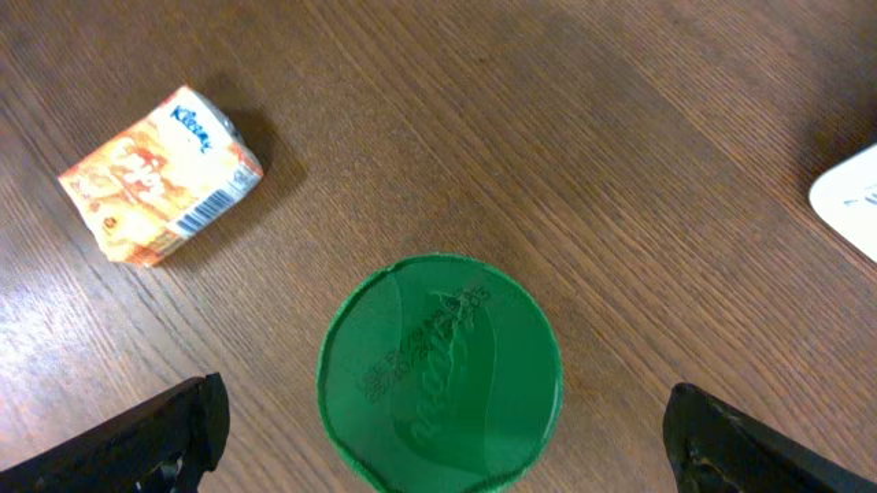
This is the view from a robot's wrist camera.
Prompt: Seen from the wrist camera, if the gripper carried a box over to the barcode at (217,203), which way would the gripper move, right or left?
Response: Left.

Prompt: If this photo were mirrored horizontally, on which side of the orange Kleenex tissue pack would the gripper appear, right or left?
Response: Left.

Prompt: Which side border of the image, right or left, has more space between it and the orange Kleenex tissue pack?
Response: Right.

